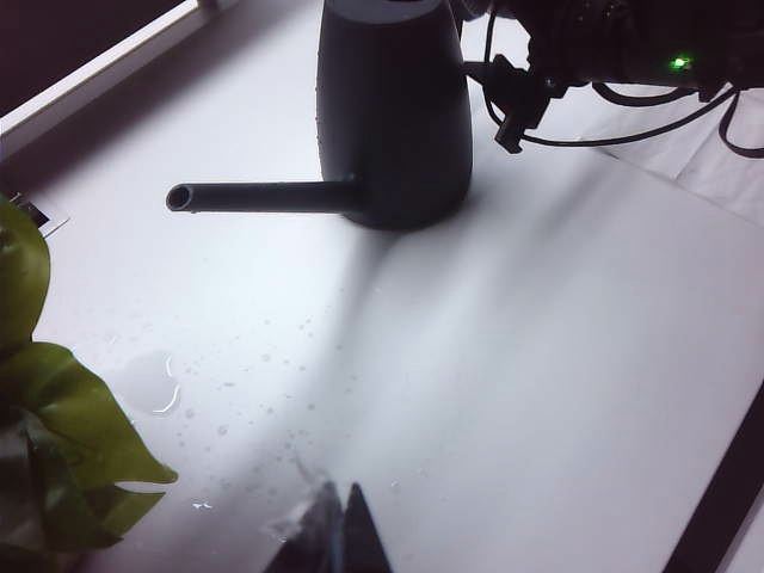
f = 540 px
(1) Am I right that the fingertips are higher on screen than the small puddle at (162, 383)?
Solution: No.
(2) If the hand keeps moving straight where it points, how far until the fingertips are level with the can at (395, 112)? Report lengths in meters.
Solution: That'd be 0.330 m.
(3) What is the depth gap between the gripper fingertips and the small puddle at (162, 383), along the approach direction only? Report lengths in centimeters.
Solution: Estimated 26.2 cm.
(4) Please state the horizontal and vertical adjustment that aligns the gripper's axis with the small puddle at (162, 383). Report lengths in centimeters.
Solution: Go 16.8 cm to the left and 18.6 cm down.
